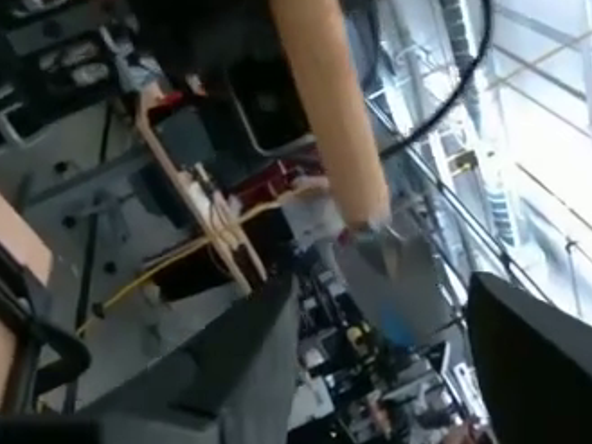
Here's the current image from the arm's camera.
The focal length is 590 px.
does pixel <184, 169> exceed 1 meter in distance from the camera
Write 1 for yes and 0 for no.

1

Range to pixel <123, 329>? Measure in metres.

3.17 meters

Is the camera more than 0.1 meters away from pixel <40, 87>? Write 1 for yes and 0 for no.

1

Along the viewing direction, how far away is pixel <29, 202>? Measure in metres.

2.63 meters

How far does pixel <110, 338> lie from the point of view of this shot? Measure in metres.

2.99 meters

